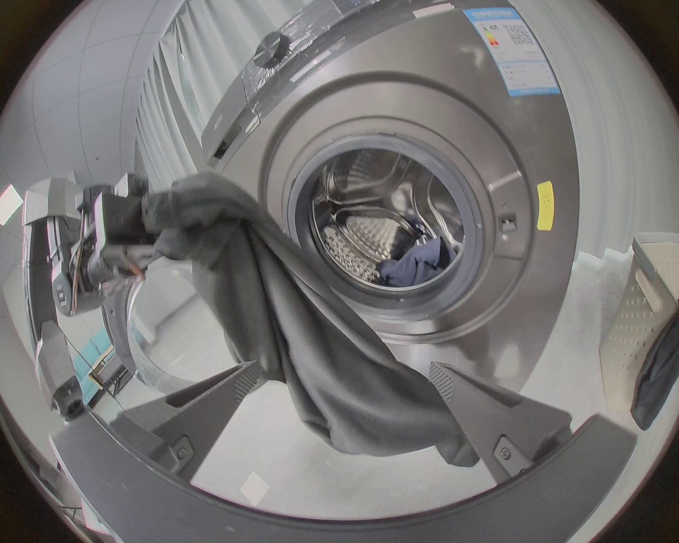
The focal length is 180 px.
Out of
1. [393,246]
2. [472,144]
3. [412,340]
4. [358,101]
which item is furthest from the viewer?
[393,246]

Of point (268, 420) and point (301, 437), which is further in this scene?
point (268, 420)

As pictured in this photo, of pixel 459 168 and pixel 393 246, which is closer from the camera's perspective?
pixel 459 168

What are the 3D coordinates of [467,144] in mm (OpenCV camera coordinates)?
(136, -135, 149)

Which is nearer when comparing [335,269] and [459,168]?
[459,168]

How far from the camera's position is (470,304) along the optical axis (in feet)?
0.818

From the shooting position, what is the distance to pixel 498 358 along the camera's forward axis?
0.267 m

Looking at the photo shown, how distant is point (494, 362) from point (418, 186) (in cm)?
45.2

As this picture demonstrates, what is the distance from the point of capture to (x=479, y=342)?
0.270 m

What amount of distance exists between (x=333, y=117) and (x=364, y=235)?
0.450 m

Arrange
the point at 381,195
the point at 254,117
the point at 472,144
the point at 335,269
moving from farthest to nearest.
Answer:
the point at 381,195
the point at 335,269
the point at 254,117
the point at 472,144

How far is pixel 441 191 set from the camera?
42.1cm

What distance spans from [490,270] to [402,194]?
1.113 feet

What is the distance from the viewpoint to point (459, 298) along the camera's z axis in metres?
0.252

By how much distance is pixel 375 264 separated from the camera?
1.949 feet

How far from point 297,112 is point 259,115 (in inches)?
2.88

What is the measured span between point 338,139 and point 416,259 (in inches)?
12.18

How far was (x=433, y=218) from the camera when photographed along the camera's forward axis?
1.524ft

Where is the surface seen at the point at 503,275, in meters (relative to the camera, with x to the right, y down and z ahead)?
(0.222, 0.006, 0.199)

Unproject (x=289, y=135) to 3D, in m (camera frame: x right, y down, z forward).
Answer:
(-0.077, -0.206, 0.237)

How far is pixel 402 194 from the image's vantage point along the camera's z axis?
0.472 m

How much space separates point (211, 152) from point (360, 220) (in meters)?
0.468

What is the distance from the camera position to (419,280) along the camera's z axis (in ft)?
1.305
